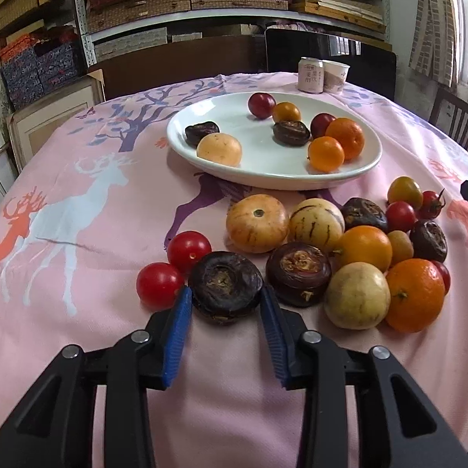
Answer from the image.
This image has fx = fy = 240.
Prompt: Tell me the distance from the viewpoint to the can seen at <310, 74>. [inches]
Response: 17.1in

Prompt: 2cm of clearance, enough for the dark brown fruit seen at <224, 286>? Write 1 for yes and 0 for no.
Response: 0

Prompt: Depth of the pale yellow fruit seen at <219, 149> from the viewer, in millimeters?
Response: 198mm

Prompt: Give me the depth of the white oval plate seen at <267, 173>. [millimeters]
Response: 170mm

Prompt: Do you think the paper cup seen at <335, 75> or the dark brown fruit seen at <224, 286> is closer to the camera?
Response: The dark brown fruit

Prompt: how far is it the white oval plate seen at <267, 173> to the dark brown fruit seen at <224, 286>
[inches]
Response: 3.7in

